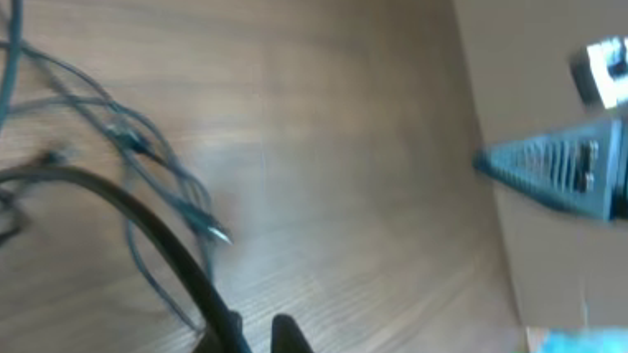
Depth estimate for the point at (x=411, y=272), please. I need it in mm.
683 mm.

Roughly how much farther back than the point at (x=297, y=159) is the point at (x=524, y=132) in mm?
443 mm.

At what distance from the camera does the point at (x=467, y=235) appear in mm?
854 mm.

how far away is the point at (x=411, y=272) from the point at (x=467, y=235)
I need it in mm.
208 mm.

